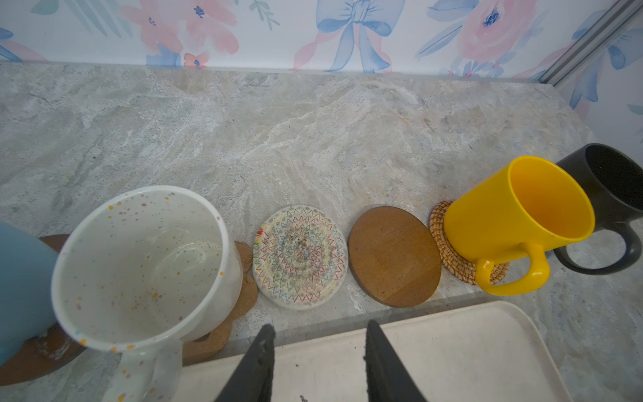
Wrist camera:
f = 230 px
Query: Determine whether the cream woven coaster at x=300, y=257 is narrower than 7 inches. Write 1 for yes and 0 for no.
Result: 1
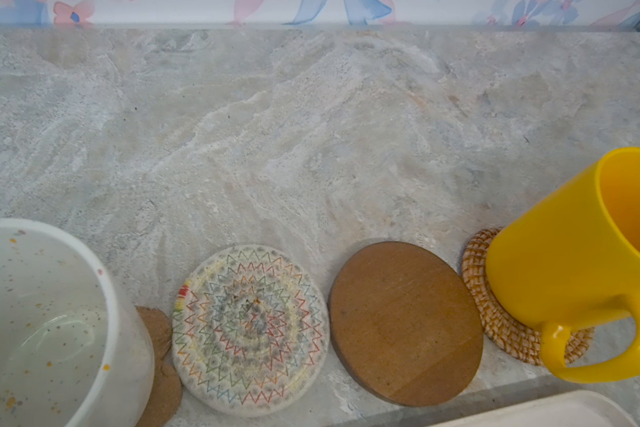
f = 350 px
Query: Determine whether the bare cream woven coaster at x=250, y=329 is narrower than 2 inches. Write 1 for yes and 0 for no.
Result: 0
